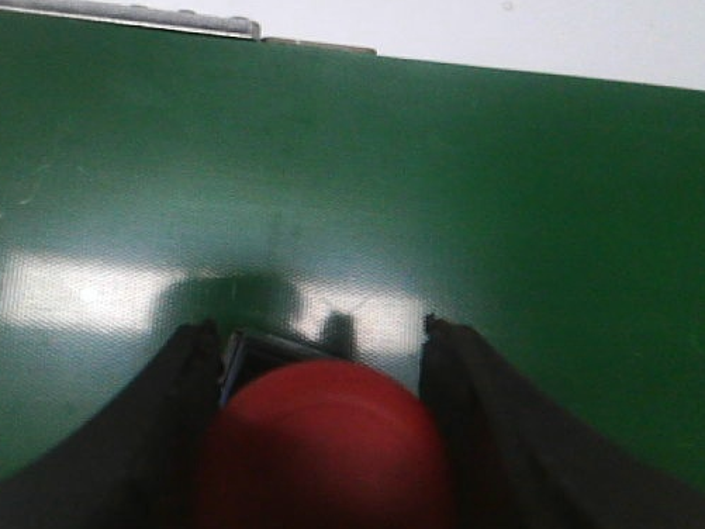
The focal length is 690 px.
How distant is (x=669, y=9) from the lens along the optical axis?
28.1 centimetres

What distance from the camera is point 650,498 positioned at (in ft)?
0.24

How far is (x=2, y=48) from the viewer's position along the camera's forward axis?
175 mm

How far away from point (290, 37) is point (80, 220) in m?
0.12

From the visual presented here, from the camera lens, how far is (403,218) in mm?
189

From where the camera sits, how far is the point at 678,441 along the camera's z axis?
0.20 meters

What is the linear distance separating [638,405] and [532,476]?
4.95 inches

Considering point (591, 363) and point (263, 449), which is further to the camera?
point (591, 363)

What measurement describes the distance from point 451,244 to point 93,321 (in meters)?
0.10

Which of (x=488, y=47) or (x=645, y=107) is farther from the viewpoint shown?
(x=488, y=47)

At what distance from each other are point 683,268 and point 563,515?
0.474 feet

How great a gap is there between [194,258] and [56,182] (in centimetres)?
4.1

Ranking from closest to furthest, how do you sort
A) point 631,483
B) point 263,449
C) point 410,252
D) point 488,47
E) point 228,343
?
point 631,483 < point 263,449 < point 228,343 < point 410,252 < point 488,47

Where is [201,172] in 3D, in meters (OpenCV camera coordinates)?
(-0.040, -0.025, 0.182)

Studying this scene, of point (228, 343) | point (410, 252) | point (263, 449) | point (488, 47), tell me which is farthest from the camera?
point (488, 47)

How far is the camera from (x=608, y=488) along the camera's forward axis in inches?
2.94

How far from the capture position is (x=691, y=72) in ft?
0.92

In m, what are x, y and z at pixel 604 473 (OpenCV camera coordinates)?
(0.027, 0.022, 0.078)

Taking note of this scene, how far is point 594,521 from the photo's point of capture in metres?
0.07

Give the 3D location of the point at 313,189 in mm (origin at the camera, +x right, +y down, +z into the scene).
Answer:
(-11, -20, 186)

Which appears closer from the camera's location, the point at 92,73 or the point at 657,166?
the point at 92,73

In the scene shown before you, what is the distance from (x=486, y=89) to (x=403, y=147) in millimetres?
29

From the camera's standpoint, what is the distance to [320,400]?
0.346 ft
